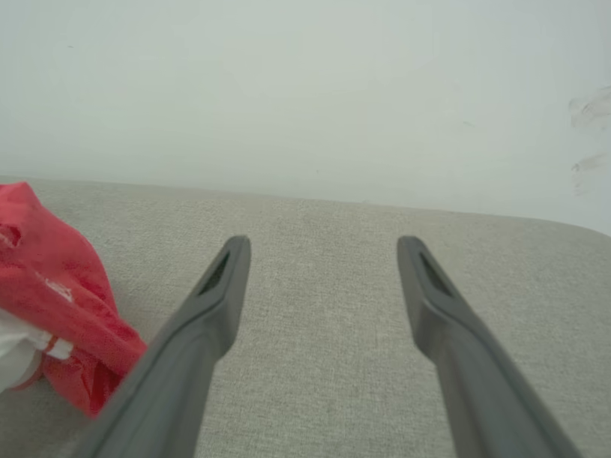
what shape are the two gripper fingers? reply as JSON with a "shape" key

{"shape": "long and tapered"}

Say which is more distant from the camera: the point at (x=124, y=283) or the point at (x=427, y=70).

point at (x=427, y=70)

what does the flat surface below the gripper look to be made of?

woven fabric or carpet

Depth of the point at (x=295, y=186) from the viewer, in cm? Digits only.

66.2

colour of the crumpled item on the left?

red, with some white

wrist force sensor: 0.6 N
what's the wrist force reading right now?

0.6 N

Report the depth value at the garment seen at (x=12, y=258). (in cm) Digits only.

16.5

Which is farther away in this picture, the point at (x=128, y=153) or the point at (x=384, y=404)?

point at (x=128, y=153)

